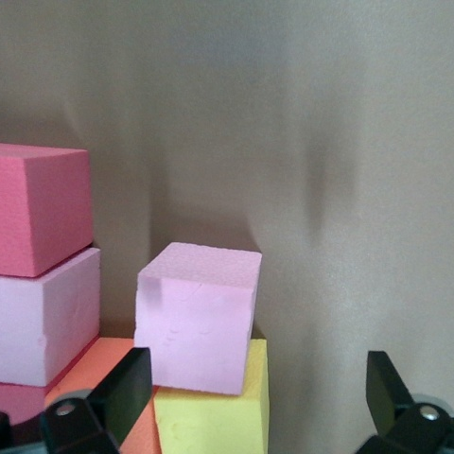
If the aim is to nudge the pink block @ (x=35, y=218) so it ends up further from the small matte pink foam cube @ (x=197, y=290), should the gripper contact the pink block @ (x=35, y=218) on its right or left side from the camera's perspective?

right

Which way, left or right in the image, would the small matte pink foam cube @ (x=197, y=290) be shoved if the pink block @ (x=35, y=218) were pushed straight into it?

right

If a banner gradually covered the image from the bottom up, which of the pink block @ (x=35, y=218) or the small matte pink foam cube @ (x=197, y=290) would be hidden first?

the small matte pink foam cube

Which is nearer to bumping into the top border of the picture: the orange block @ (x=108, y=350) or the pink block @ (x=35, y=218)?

the pink block

